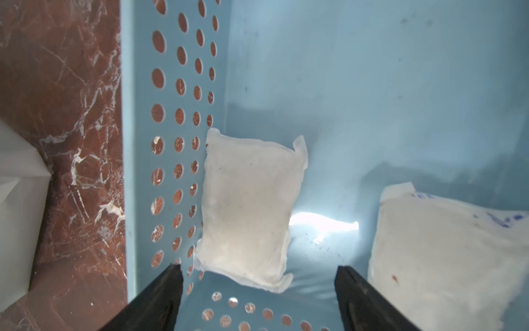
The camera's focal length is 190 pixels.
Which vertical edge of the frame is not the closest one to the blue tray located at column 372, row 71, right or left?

left

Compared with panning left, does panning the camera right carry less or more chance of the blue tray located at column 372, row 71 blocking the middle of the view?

more

